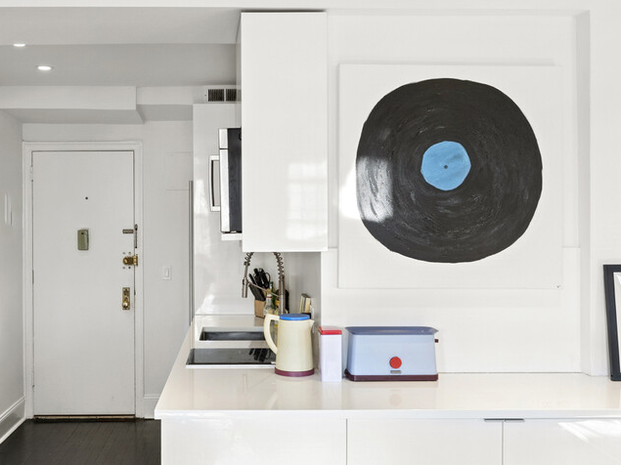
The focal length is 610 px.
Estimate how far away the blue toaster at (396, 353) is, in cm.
241.8
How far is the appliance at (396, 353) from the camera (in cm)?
241.8
